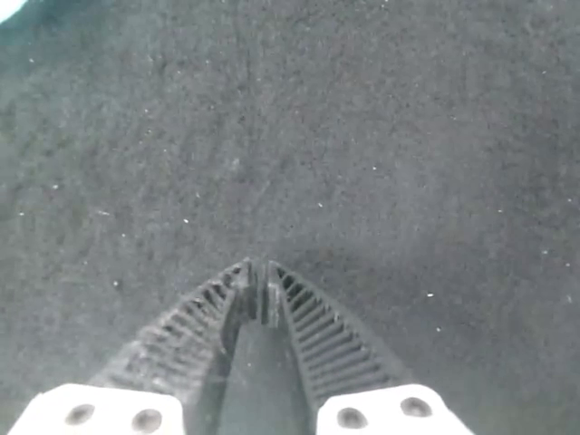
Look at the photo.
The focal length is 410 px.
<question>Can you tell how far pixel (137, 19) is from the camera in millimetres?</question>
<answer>155 mm</answer>
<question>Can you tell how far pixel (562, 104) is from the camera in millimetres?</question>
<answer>153 mm</answer>
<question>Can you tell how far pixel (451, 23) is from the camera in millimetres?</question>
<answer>155 mm</answer>
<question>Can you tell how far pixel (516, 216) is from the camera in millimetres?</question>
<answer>150 mm</answer>
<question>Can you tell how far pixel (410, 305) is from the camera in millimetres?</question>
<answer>147 mm</answer>
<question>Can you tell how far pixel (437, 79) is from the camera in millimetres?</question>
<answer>154 mm</answer>
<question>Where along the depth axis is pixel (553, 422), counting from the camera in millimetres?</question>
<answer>143 mm</answer>
